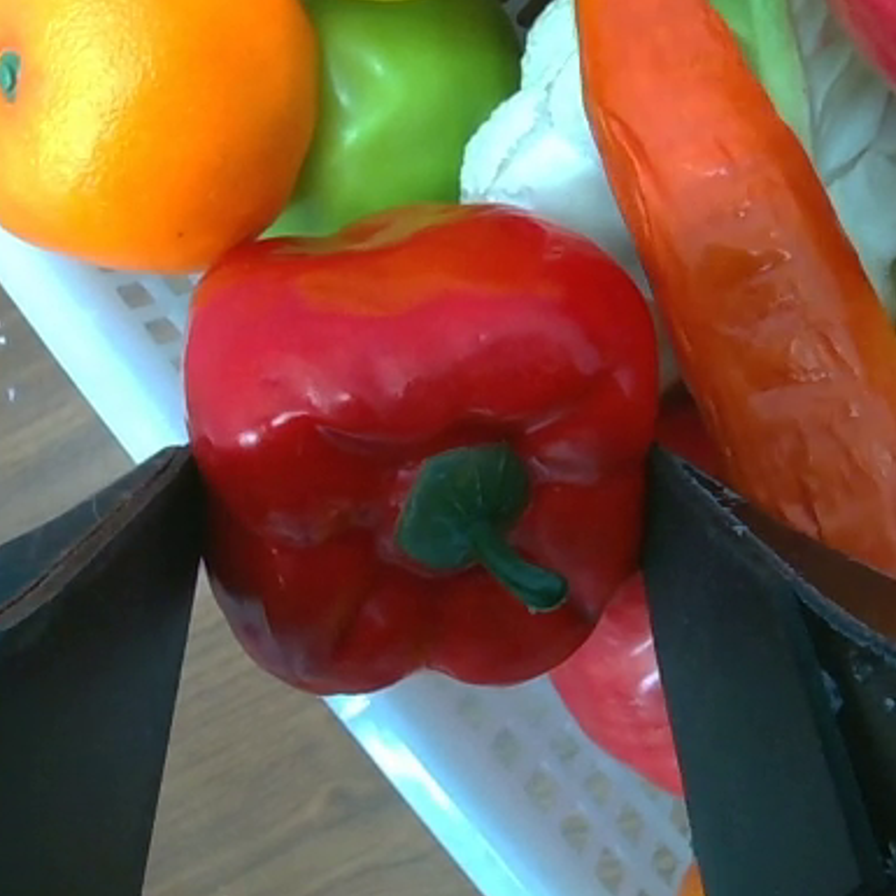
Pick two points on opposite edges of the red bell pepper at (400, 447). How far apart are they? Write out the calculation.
Actual size ~ 6.1 cm
Opposite edges: (198, 460), (649, 433)
Size in pixels = sqrt((649 - 198)**2 + (460 - 433)**2) = 452 px
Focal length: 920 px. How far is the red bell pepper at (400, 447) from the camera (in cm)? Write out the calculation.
Depth = focal length * actual size / size in pixels = 920 * 6.1 / 452 = 12.4 cm
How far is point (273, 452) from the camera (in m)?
0.116
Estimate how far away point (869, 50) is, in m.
0.111
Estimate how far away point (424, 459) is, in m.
0.119
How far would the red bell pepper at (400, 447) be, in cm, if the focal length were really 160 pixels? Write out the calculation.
Depth = focal length * actual size / size in pixels = 160 * 6.1 / 452 = 2.2 cm
